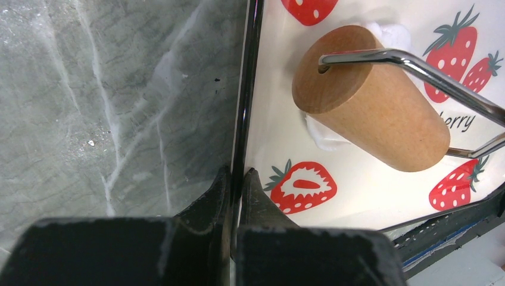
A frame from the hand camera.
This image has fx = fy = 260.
Input: If you read the photo like a line of English text, does the pale wooden roller come before or after the middle?
Output: after
Input: Suppose the picture is shown in a mirror. Does the pale wooden roller then appear on the right?
Output: no
